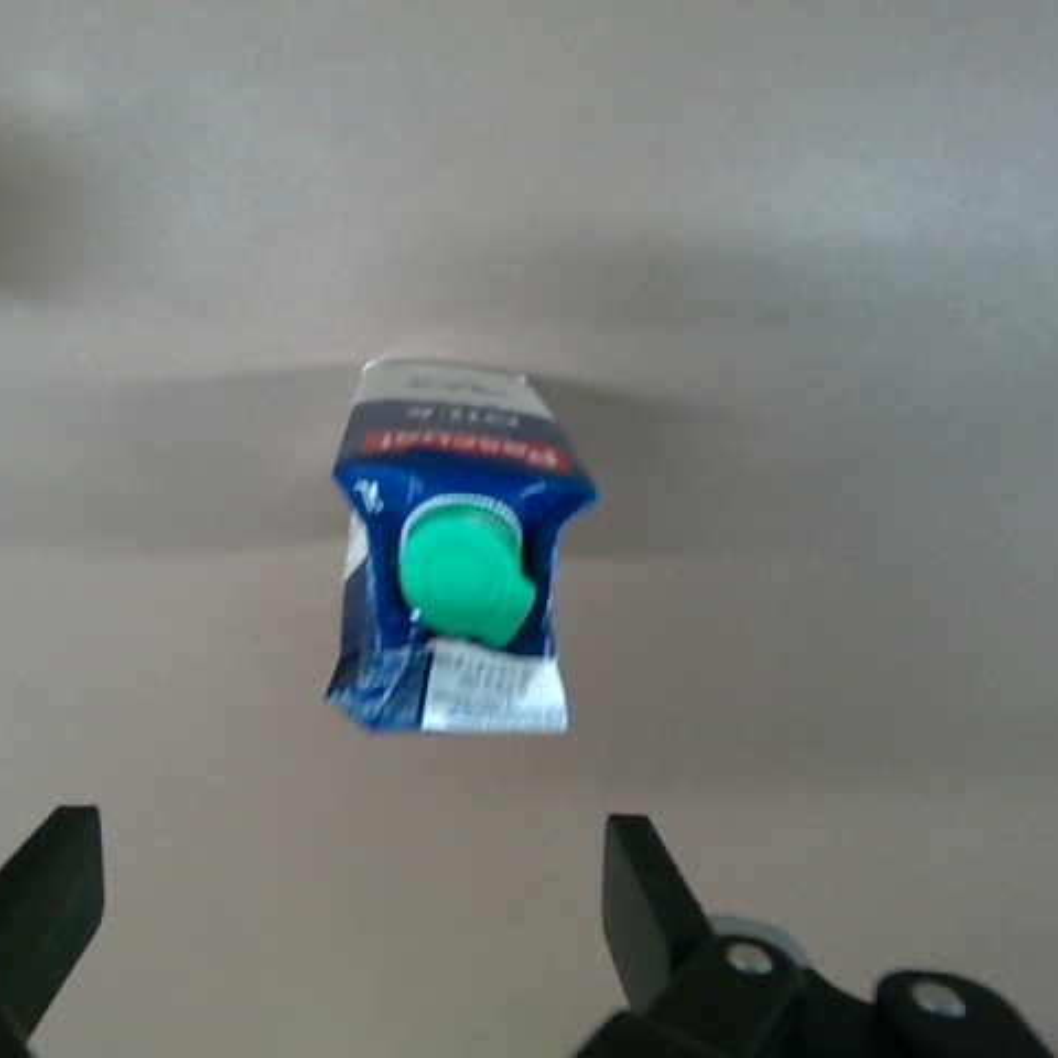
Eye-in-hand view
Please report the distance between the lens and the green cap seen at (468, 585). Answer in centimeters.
Approximately 21.4 cm.
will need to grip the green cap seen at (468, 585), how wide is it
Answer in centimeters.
Approximately 3.0 cm.
